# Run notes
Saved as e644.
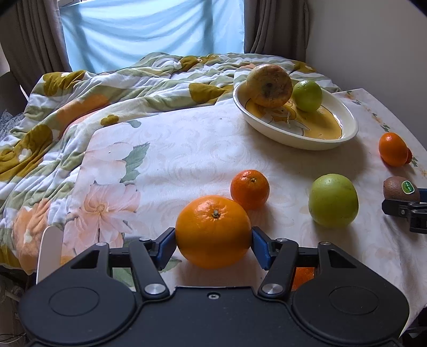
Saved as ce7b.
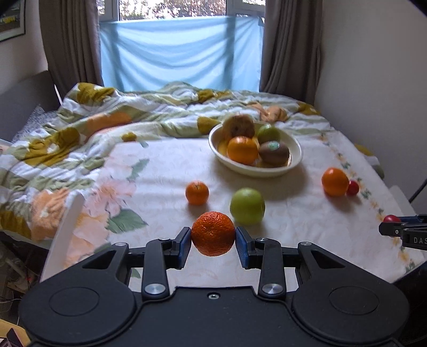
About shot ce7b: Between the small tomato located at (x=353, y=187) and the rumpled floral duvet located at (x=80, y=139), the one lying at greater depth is the rumpled floral duvet.
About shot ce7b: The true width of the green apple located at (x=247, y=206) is 4.9 centimeters.
